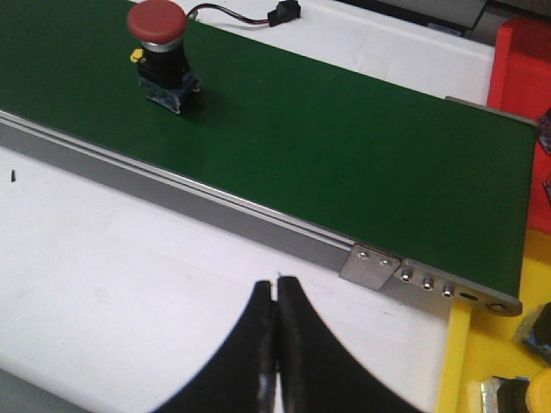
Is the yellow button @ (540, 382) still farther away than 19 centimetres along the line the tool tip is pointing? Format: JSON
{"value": false}
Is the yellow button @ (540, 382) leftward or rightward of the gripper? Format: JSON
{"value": "right"}
